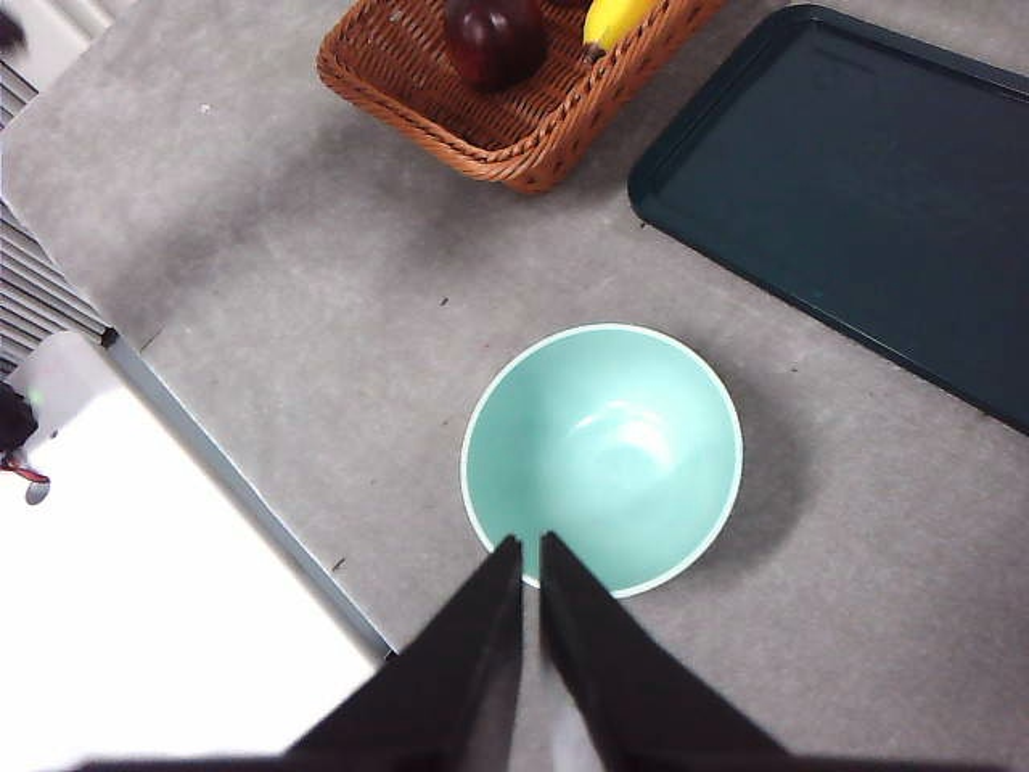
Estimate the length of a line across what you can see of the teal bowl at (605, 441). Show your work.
True size: about 11.8 cm
Opposite edges: (465, 439), (740, 476)
Size in the image = sqrt((740 - 465)^2 + (476 - 439)^2) = 277 px
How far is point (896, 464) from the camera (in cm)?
31.7
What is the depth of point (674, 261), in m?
0.391
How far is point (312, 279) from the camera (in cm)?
46.5
